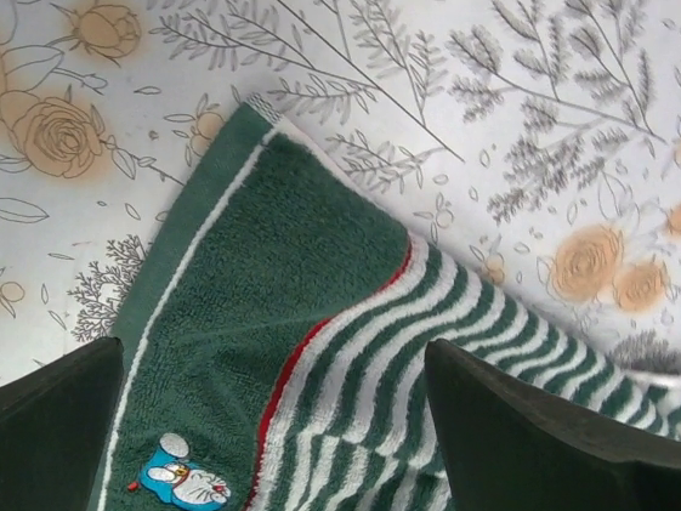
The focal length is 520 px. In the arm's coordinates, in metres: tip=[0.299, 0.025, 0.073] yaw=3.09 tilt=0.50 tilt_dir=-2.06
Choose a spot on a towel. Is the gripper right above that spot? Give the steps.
Towel: pixel (285, 263)
Where the gripper would land: (241, 272)
Gap right in the image ≈ 0.017 m
Gap up in the image ≈ 0.002 m
Image right, in the arm's axes = (cos(yaw), sin(yaw)) = (cos(3.09), sin(3.09)) = (-0.999, 0.052)
Image up, in the arm's axes = (-sin(yaw), cos(yaw)) = (-0.052, -0.999)
Move = gap right * image right + gap up * image up = 0.017 * (-0.999, 0.052) + 0.002 * (-0.052, -0.999) = (-0.017, -0.001) m
New position = tip + move = (0.299, 0.025) + (-0.017, -0.001) = (0.282, 0.024) m
Length of the move = sqrt((-0.017)^2 + (-0.001)^2) = 0.017 m
Lined up (within 0.02 m)? 0.017 < 0.02, so yes
